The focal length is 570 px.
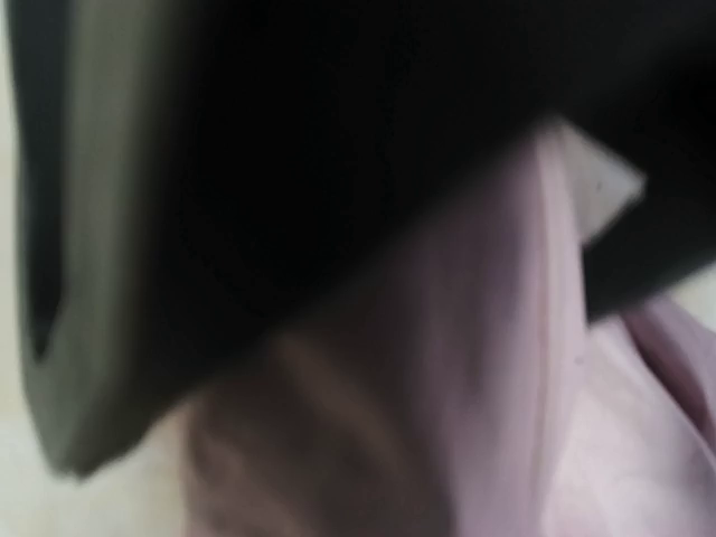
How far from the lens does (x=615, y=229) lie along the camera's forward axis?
84mm

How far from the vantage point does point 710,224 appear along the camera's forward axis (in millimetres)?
72

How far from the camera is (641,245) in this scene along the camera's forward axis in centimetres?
8.0

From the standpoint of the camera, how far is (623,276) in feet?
0.27

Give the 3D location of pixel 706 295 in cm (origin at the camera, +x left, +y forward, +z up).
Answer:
(-12.6, 18.4, -1.0)

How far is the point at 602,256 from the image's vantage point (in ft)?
0.28

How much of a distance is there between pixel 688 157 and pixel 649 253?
1.5cm

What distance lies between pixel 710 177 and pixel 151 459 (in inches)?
3.90

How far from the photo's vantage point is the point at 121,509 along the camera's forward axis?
9.0 centimetres

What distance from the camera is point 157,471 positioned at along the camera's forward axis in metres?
0.09

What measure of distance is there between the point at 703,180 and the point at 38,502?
0.373 ft

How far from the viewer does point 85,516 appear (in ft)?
0.29

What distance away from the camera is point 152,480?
0.09 m

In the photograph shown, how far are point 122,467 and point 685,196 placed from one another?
0.324 feet

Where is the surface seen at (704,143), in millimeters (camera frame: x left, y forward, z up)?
(-49, 70, 17)

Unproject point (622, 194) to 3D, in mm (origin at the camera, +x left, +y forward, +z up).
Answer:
(-80, 159, 22)
